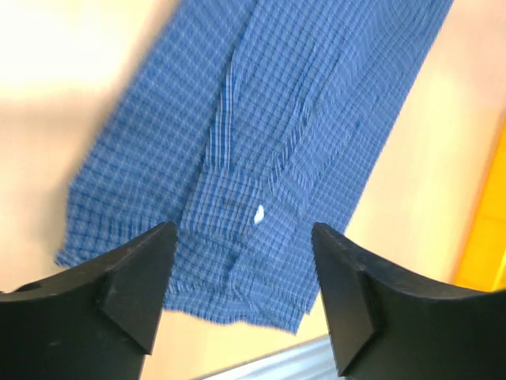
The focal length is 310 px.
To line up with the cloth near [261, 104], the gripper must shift right.
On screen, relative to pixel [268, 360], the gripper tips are higher.
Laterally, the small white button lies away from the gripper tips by 1 cm to the right.
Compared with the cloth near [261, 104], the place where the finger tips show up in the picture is lower.
